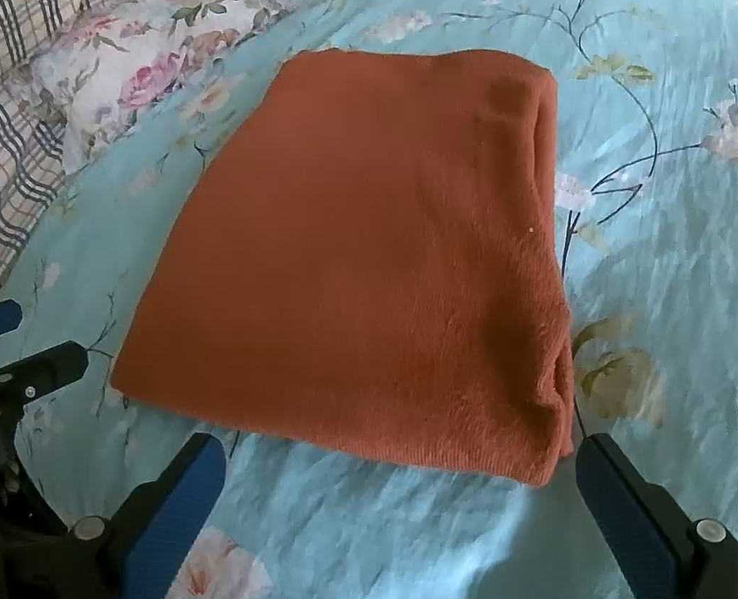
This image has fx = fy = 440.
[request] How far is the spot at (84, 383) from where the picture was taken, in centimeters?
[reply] About 24.6 cm.
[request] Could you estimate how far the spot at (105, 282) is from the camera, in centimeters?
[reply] Looks like 30.5 cm.
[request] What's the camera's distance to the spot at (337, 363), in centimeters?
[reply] The camera is 16.9 cm from the spot at (337, 363).
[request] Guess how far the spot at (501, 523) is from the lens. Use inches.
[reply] Somewhere near 5.6 in.
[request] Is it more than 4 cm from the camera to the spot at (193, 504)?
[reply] yes
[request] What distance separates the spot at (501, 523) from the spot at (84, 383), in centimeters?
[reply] Somewhere around 26.5 cm.
